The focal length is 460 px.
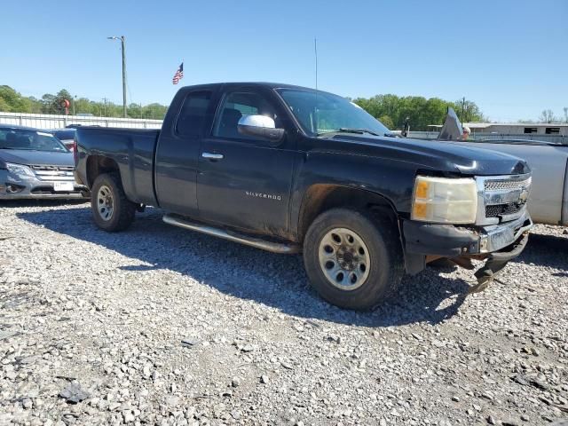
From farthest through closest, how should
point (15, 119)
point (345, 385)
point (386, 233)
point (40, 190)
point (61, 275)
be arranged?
point (15, 119), point (40, 190), point (61, 275), point (386, 233), point (345, 385)

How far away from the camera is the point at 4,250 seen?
5.49 metres

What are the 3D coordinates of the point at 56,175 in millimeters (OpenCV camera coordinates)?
(-4164, -690, 8430)

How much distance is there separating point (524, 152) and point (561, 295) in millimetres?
2139

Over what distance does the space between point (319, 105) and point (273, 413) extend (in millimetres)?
3270

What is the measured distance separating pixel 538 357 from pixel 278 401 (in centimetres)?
197

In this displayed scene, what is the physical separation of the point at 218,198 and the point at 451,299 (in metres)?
2.51

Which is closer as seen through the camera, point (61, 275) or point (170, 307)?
point (170, 307)

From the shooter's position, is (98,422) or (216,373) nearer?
(98,422)

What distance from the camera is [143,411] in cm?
252

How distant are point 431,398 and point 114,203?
4.93 meters

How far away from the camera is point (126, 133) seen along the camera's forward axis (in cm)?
601

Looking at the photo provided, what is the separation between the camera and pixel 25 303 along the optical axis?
388 centimetres

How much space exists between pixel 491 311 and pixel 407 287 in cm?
77

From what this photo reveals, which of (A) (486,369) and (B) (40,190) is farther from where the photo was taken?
(B) (40,190)

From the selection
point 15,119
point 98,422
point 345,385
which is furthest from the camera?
point 15,119

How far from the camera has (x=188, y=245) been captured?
593 cm

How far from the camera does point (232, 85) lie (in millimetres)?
5070

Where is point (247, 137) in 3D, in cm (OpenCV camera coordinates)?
(-37, -77, 468)

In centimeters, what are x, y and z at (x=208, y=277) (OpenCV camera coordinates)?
(-77, 66, 470)

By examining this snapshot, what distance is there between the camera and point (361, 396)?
275cm

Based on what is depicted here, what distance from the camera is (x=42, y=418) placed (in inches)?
95.3

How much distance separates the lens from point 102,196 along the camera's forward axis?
660cm
